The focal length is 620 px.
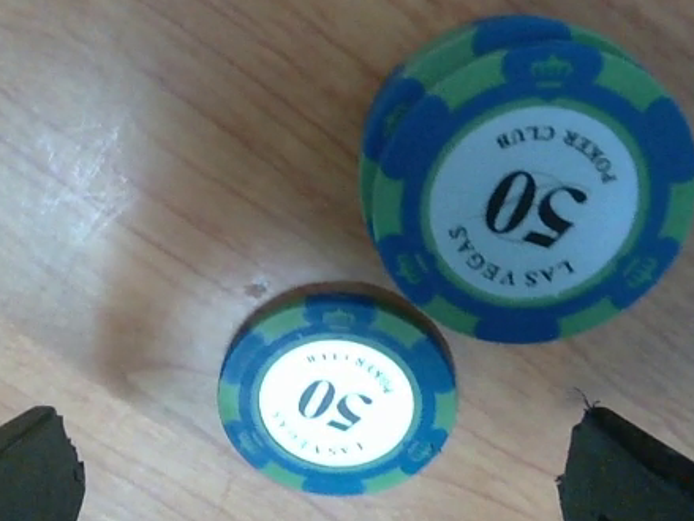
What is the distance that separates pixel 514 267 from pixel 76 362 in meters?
0.07

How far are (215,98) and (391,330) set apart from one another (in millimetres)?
45

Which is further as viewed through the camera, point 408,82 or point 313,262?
point 313,262

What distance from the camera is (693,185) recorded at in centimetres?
7.7

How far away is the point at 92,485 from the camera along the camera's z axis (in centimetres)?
11.7

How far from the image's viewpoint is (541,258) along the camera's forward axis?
0.266ft

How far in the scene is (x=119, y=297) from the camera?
0.10 meters

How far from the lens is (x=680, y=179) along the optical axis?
0.251ft

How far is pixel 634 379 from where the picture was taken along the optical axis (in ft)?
0.34

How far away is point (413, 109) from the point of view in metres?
0.07

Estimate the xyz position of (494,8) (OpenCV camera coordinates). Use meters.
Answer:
(0.019, -0.033, 0.080)

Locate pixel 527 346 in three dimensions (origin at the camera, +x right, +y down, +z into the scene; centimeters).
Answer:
(2.9, 1.4, 10.3)

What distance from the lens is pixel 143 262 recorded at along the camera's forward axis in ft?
0.32

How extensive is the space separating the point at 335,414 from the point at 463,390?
2.2 cm

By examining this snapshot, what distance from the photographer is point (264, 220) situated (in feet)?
0.31

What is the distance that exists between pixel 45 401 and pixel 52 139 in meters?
0.05

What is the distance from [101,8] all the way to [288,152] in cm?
3.2

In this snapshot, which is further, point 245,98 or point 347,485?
point 347,485

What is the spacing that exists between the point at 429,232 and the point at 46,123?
57mm

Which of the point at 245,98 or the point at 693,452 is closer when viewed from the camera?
the point at 245,98

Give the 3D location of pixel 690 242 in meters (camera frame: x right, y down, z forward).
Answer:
(0.051, -0.003, 0.094)
